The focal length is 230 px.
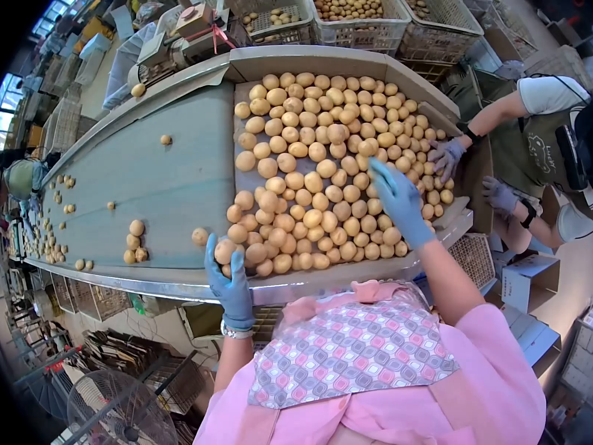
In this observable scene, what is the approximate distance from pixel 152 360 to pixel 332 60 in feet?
7.818

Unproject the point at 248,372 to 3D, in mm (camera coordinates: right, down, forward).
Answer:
(-69, 198, 251)

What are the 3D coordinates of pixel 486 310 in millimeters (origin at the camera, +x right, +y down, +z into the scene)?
(305, 144, 253)

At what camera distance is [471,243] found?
3.317 feet

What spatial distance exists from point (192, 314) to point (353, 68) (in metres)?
1.112

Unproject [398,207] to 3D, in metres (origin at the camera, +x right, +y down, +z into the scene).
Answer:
(0.188, -0.028, 0.390)

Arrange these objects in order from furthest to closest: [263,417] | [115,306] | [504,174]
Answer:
[115,306], [504,174], [263,417]

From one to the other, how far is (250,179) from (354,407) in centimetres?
48.8

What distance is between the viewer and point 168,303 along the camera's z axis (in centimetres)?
107.1

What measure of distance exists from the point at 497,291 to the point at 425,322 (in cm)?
142.0

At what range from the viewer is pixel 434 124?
565mm

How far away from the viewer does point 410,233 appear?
0.390m

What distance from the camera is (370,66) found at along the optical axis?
1.564 feet

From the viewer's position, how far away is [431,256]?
14.48 inches

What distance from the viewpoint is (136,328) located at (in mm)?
1768

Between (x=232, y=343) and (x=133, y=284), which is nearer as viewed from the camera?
(x=232, y=343)

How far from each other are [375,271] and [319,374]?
35.1cm

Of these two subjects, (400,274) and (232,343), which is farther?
(400,274)

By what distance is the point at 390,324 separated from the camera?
243 millimetres

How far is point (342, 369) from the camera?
0.676ft

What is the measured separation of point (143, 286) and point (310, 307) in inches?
19.13

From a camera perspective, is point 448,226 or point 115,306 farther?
point 115,306

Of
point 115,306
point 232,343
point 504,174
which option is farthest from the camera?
point 115,306
